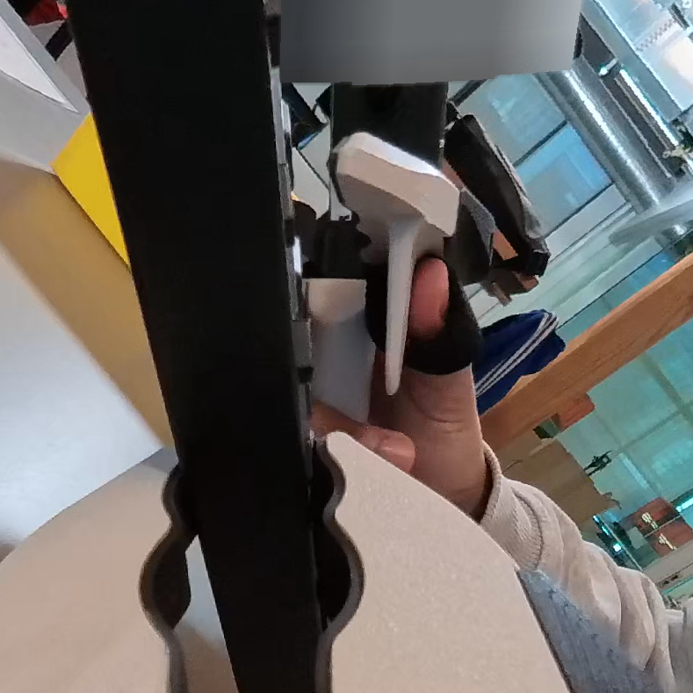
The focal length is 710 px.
Give the depth of the long black USB hub @ column 163, row 114 relative to the camera.
About 3.3in
Tell me: the point at column 417, row 211 or the point at column 308, row 662, which is nearer the camera?
The point at column 308, row 662
Along the viewing direction, how far away is the point at column 371, row 216?
About 7.8in
Any idea how far the long black USB hub @ column 163, row 114 is from the point at column 276, row 198?
About 0.6in
Length of the straight line joining the point at column 417, row 211 and the point at column 371, row 216?
About 0.5in
Do you think the point at column 537, row 248 or the point at column 276, row 198 is closer to the camera?
The point at column 276, row 198
Work out how far the point at column 313, row 596 is from the camera's viewpoint.
About 4.8in
Measure the point at column 308, row 662 to the point at column 313, row 596, straight line.
About 0.7in
